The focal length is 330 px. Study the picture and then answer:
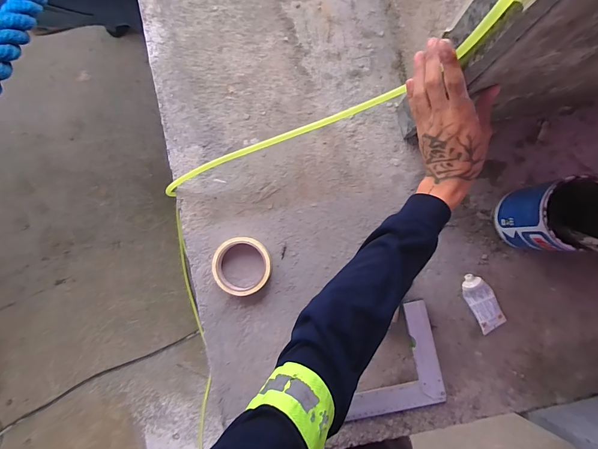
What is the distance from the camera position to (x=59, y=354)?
1.345 m

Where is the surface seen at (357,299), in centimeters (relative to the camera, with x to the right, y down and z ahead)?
(6.1, 7.8, 34.8)

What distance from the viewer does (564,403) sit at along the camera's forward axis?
1.753 ft

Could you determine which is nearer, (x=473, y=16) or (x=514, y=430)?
(x=473, y=16)

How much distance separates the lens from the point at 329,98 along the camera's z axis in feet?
1.876

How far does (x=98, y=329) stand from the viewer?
1.213m

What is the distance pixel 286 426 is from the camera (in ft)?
0.874

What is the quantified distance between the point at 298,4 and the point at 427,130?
0.372 metres

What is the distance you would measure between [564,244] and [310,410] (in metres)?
0.399

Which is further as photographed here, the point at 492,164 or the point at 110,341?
the point at 110,341

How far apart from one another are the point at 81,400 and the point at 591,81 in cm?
174.3

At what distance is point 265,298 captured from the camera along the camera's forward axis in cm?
55.9

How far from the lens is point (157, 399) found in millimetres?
1282

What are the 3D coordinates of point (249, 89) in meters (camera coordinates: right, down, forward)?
(-0.085, -0.232, 0.577)

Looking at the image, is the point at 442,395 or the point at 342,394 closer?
the point at 342,394

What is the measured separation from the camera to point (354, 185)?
56.4cm

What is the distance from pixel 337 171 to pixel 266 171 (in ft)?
0.396

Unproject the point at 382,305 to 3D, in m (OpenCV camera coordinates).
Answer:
(0.089, 0.086, 0.357)

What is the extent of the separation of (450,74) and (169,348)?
1.295m

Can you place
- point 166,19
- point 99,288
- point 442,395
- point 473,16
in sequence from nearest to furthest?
point 473,16 → point 442,395 → point 166,19 → point 99,288

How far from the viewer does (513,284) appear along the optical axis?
556 millimetres

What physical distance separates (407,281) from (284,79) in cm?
40.1

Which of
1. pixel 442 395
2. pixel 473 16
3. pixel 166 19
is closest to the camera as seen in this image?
pixel 473 16
